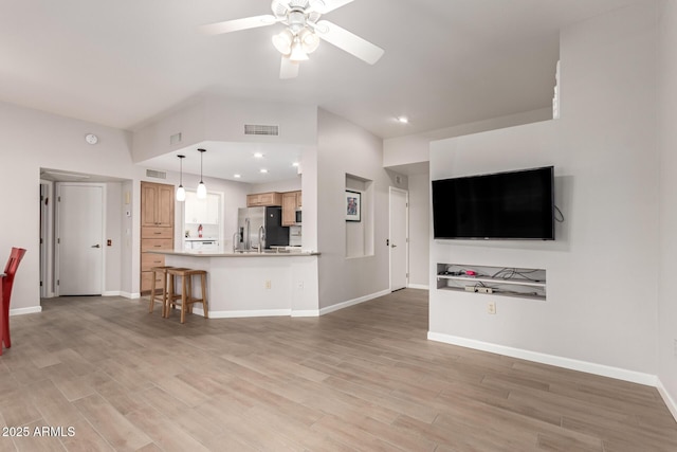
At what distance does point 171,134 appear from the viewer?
502cm

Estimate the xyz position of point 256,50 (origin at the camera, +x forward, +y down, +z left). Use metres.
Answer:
(3.23, -1.76, 0.82)

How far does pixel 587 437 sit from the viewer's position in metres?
1.91

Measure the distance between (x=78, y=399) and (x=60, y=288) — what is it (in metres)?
5.13

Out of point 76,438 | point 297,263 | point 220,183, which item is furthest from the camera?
point 220,183

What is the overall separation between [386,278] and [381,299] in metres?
0.57

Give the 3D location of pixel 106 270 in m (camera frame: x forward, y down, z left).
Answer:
(6.29, 0.87, 4.54)

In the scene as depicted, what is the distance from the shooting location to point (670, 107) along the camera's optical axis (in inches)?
90.2

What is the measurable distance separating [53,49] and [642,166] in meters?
5.54

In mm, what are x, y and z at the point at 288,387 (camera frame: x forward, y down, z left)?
(2512, 1264, 392)

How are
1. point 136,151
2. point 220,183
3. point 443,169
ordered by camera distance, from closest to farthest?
point 443,169, point 136,151, point 220,183

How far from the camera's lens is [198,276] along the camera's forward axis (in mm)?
4809

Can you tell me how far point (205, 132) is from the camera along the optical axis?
4363mm

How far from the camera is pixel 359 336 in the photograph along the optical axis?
12.4 feet

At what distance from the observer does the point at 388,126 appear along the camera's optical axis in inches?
217

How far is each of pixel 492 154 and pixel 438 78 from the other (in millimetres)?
1203

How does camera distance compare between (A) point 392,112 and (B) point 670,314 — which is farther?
(A) point 392,112

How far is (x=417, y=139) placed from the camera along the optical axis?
19.3ft

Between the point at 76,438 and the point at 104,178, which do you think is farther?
the point at 104,178

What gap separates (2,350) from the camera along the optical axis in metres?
3.19

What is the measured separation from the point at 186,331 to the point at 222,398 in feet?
6.13

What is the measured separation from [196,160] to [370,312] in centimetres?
399

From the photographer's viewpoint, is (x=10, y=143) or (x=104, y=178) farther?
(x=104, y=178)
